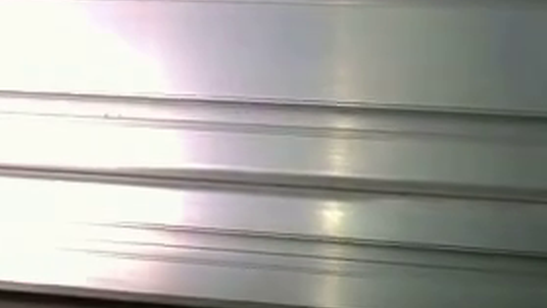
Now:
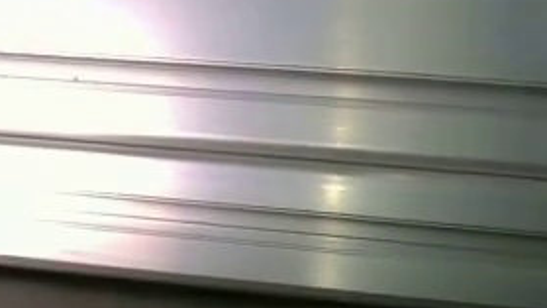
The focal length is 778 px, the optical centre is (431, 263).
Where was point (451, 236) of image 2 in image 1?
[456, 261]
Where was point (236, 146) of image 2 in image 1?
[250, 176]
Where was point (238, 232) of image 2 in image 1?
[252, 259]
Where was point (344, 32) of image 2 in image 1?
[352, 67]
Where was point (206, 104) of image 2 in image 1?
[223, 137]
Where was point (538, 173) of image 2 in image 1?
[539, 200]
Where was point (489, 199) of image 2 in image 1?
[492, 225]
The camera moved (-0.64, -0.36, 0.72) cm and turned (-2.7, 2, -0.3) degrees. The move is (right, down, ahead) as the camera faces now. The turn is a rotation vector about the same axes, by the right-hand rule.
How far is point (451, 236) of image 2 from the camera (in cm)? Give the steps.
Match in image 1: (456, 261)
Lens distortion: small
With the camera's turn undone = (456, 261) rotated by (2.7, -2, 0.3) degrees = (429, 224)
Shift in x = 429 - 451 = -22 px
Pixels from centre = 429 - 431 = -2 px
Depth = (focal length * move right - pixels from centre * move ahead) / shift = (778 * (-0.64) - (-2) * 0.72) / (-22) = (-497.92 - (-1.44)) / (-22) = -496.48 / (-22) = 22.6 cm
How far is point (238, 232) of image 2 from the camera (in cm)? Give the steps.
Match in image 1: (252, 259)
Lens distortion: small
With the camera's turn undone = (252, 259) rotated by (2.7, -2, 0.3) degrees = (223, 221)
Shift in x = 223 - 238 = -15 px
Pixels from centre = 223 - 431 = -208 px
Depth = (focal length * move right - pixels from centre * move ahead) / shift = (778 * (-0.64) - (-208) * 0.72) / (-15) = (-497.92 - (-149.76)) / (-15) = -348.16 / (-15) = 23.2 cm
